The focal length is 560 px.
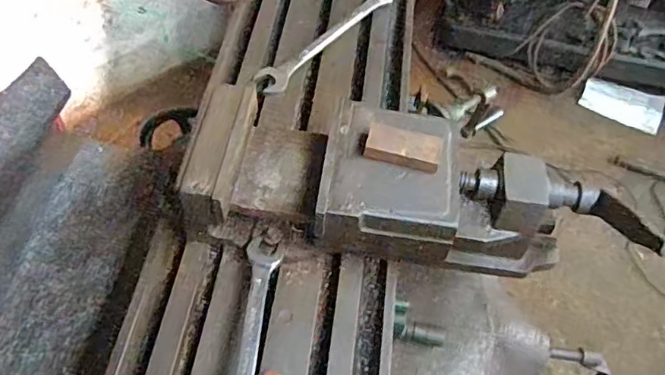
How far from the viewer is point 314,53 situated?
776 mm

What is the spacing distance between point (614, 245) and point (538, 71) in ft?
2.350

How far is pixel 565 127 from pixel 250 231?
1.538 meters

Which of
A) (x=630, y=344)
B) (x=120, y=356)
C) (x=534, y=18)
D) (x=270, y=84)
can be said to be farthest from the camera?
(x=534, y=18)

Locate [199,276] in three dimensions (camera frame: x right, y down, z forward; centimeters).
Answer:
(-14.0, 9.3, 59.0)

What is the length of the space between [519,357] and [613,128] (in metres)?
1.516

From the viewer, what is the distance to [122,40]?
175.0 cm

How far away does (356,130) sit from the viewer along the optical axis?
0.576 metres

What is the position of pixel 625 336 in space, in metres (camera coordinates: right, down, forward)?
(0.799, 0.405, 1.543)

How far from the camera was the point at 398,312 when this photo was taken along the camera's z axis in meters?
0.672

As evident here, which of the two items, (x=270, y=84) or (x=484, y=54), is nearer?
(x=270, y=84)

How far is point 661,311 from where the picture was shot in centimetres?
156.5

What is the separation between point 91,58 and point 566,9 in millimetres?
1564

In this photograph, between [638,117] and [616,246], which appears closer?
[616,246]

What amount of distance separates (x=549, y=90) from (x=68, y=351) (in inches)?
72.15

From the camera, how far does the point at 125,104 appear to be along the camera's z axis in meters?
1.875

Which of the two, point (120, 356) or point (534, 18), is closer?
point (120, 356)

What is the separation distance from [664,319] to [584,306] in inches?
8.12

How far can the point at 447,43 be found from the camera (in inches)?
79.44

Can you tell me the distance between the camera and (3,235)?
30.03 inches

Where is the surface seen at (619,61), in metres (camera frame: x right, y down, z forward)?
(1.004, -0.442, 1.979)

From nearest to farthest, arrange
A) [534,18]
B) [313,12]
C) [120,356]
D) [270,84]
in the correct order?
[120,356] < [270,84] < [313,12] < [534,18]

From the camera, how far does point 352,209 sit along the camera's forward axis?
519 mm
